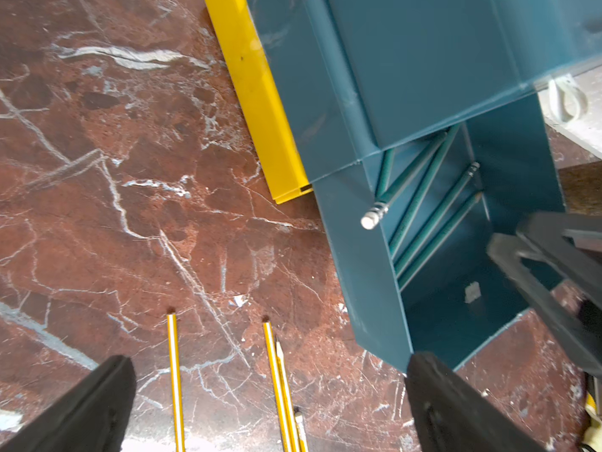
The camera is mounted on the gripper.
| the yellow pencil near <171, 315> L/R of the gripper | left |
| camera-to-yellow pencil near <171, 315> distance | 238 mm |
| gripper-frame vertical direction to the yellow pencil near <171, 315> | down |
